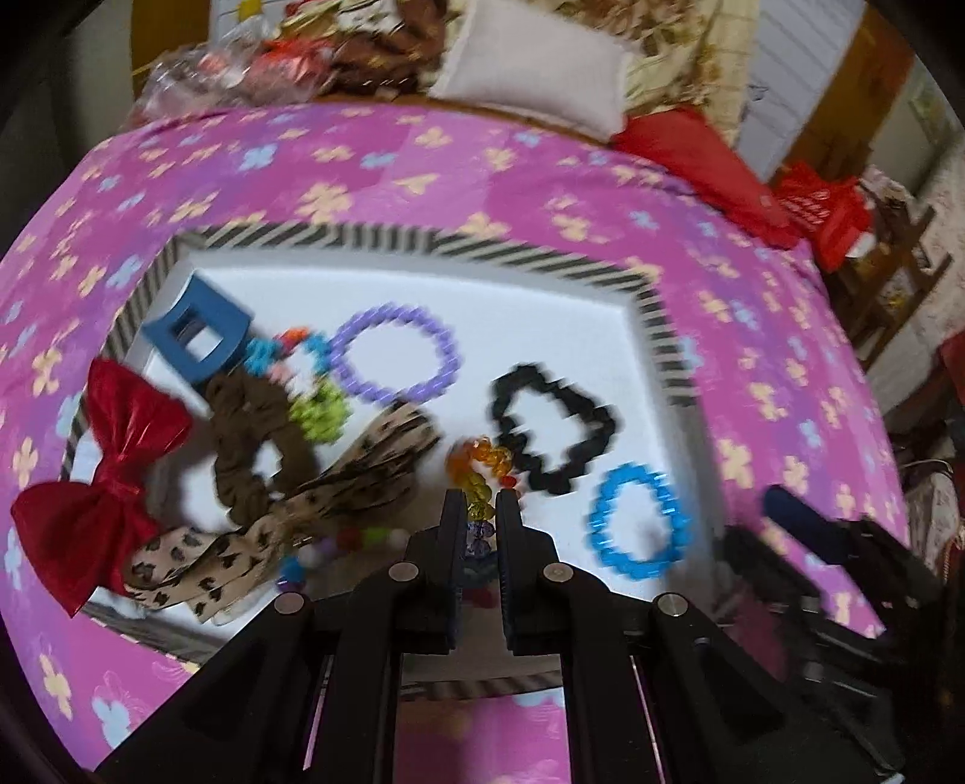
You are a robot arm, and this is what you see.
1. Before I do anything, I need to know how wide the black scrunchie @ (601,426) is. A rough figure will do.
~6 centimetres
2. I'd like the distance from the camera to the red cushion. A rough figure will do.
~51 centimetres
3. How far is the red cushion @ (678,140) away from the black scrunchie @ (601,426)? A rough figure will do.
~69 centimetres
